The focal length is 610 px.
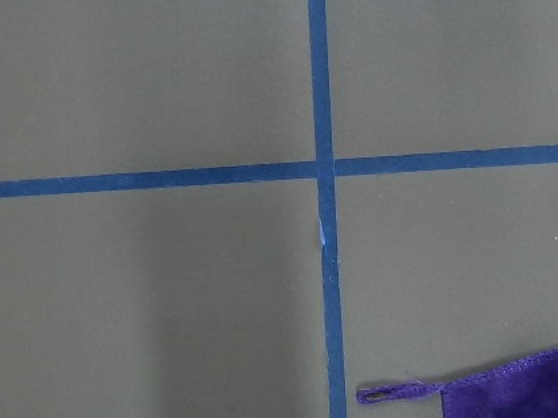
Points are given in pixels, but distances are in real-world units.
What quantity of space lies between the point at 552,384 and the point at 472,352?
0.046 meters

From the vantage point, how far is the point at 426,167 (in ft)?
1.129

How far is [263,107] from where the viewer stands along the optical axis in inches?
14.08

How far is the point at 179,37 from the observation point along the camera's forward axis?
364mm

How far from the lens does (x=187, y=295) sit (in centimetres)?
36.8

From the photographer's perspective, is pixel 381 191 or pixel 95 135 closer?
pixel 381 191

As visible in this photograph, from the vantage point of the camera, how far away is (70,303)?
380 millimetres

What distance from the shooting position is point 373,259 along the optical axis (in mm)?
351

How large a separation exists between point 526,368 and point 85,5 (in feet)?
1.093

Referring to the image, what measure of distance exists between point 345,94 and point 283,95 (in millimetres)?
36

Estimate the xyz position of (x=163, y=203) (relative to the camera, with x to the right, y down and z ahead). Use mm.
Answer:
(-69, -4, 369)

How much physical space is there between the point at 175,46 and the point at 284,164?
9.6 centimetres

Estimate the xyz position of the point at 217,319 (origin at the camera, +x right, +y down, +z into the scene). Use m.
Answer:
(-0.036, 0.066, 0.366)

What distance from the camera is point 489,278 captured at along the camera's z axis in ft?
1.119

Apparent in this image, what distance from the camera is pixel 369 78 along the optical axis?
0.348 metres

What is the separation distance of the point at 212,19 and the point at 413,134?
0.136 m

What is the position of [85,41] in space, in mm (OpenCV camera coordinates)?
(-116, -101, 373)

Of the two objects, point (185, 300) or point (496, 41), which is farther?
point (185, 300)

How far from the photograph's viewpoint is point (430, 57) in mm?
342

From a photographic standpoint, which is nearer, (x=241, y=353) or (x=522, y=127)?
(x=522, y=127)

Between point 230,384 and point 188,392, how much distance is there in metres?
0.026
